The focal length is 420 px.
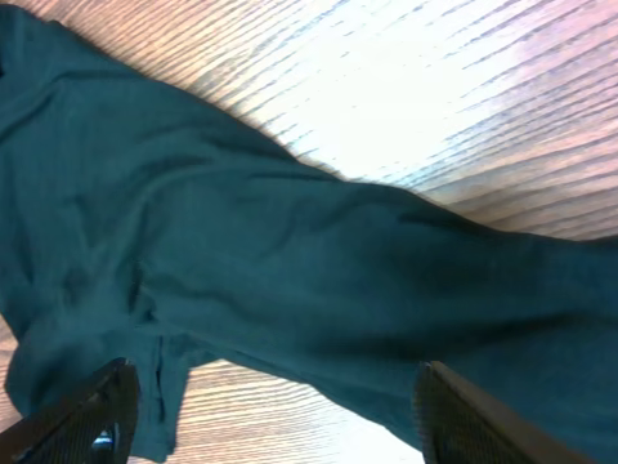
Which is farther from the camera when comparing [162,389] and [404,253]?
[162,389]

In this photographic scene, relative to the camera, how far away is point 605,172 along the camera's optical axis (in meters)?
0.22

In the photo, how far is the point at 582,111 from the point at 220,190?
20.3 centimetres

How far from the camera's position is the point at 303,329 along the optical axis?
0.27 metres

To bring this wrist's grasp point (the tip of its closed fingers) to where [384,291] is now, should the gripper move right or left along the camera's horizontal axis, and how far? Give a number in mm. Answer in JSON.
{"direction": "right", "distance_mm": 52}

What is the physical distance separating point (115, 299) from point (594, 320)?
296mm

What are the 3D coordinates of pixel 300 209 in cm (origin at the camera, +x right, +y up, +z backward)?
(-0.6, 1.4, -25.9)

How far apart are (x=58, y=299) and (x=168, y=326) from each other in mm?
97

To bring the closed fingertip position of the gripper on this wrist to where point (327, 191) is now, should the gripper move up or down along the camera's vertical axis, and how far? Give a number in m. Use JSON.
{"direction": "up", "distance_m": 0.059}

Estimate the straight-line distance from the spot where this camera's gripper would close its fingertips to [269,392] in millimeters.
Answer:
220

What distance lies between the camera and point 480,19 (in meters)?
0.22

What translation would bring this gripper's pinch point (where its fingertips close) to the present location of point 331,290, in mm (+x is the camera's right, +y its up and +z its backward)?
(22, -2, -165)

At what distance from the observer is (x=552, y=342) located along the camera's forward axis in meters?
0.23

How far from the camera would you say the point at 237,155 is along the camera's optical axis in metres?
0.26

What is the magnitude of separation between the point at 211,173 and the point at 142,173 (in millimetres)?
53

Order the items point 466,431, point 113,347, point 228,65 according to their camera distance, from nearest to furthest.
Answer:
point 466,431, point 228,65, point 113,347

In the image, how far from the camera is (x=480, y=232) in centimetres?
24.2

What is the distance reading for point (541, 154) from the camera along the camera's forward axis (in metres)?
0.23

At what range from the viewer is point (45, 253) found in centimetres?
31.2

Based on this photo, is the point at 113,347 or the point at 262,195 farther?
the point at 113,347

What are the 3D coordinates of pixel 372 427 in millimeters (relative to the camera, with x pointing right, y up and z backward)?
(42, -130, -282)

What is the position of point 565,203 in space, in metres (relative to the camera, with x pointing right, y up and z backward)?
(0.135, 0.015, -0.231)

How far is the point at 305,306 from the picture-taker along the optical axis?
0.27 meters

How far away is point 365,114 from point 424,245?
0.274 ft

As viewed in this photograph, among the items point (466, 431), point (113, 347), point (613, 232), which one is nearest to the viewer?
point (466, 431)

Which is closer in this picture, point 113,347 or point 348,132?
point 348,132

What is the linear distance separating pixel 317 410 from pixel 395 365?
0.07m
